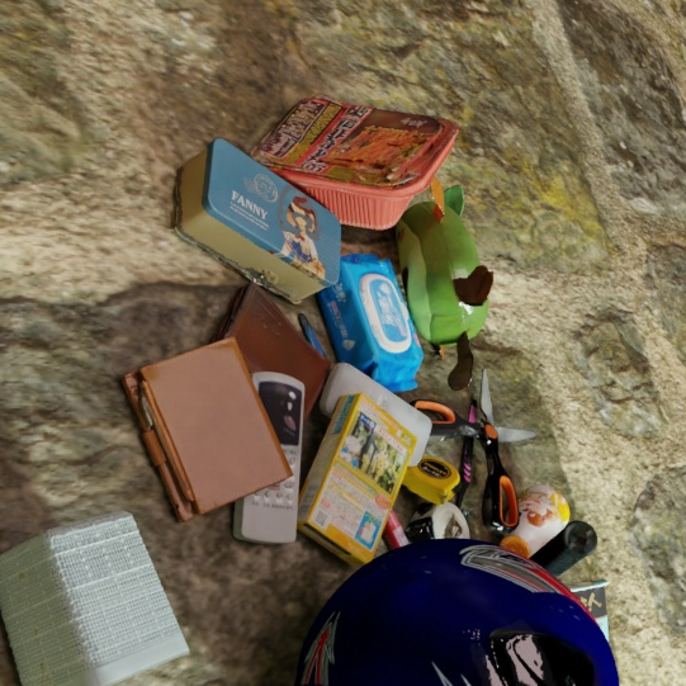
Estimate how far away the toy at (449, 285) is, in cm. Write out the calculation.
Edges: (409, 206), (468, 384)
Physical size parallel to the image plane ≈ 20.1 cm
Apparent size = √((468 − 409)² + (384 − 206)²) = 188 px
Focal length ≈ 1160 px
Distance = focal length × physical size ÷ apparent size = 1160 × 20.1 ÷ 188 = 124.0 cm
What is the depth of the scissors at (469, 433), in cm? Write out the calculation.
Edges: (481, 374), (502, 536)
Physical size parallel to the image plane ≈ 18.1 cm
Apparent size = √((502 − 481)² + (536 − 374)²) = 163 px
Distance = focal length × physical size ÷ apparent size = 1160 × 18.1 ÷ 163 = 128.8 cm
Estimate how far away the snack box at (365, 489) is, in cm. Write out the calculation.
Edges: (378, 404), (326, 549)
Physical size parallel to the image plane ≈ 14.4 cm
Apparent size = √((378 − 326)² + (549 − 404)²) = 154 px
Distance = focal length × physical size ÷ apparent size = 1160 × 14.4 ÷ 154 = 108.5 cm
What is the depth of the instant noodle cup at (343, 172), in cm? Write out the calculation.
Edges: (300, 100), (421, 192)
Physical size parallel to the image plane ≈ 15.6 cm
Apparent size = √((421 − 300)² + (192 − 100)²) = 152 px
Distance = focal length × physical size ÷ apparent size = 1160 × 15.6 ÷ 152 = 119.1 cm
